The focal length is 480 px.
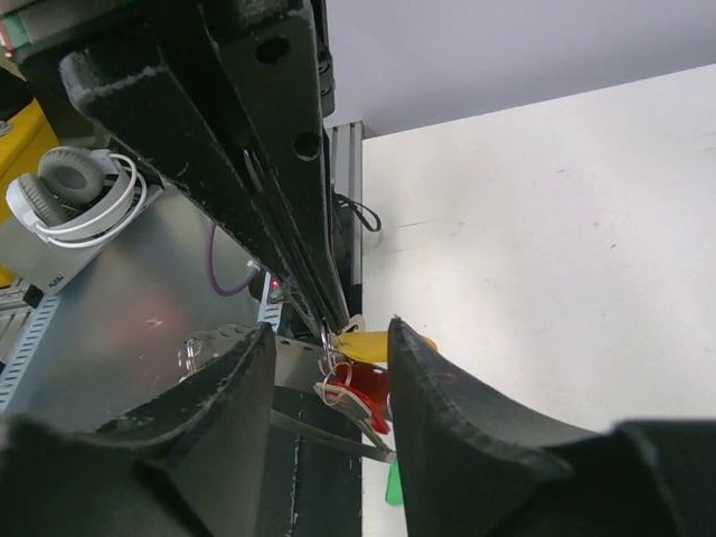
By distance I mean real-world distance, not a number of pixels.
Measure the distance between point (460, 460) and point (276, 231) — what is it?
102 mm

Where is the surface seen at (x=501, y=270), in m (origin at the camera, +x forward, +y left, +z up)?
(0.534, -0.156, -0.002)

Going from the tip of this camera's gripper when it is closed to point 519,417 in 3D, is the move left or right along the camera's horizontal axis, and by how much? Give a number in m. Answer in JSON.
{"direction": "right", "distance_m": 0.034}

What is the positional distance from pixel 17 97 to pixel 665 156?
2906 millimetres

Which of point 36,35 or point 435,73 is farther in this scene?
point 435,73

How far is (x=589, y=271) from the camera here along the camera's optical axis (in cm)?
50.6

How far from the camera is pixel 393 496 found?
1.327 feet

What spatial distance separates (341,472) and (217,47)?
401 millimetres

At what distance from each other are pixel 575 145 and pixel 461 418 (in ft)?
2.097

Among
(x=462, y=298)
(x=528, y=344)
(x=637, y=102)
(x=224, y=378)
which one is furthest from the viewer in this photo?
(x=637, y=102)

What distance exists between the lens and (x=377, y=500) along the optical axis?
0.408 meters

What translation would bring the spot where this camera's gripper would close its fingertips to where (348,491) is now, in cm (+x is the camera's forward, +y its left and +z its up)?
(27.0, 0.0, -17.6)

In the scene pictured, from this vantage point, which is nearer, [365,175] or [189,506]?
[189,506]

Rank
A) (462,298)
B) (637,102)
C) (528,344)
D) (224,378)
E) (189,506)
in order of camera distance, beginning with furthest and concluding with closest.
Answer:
1. (637,102)
2. (462,298)
3. (528,344)
4. (224,378)
5. (189,506)

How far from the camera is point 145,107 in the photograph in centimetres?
10.6

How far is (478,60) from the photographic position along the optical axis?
0.715 metres

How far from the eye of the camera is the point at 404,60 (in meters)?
0.716

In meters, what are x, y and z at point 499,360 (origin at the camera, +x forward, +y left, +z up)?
(0.466, -0.134, -0.088)

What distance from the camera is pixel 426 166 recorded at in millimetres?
681

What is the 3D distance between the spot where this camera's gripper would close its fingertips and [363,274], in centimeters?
43.0

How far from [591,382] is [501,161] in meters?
0.324

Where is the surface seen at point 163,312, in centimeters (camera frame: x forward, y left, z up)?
(62.1, 25.5, -5.8)

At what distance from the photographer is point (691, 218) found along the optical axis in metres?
0.516

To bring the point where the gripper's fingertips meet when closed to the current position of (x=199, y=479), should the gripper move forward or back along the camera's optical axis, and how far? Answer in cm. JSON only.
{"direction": "back", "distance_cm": 8.3}

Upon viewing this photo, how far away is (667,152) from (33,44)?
65.7 cm

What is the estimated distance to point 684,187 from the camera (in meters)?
0.545

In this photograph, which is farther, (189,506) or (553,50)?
(553,50)
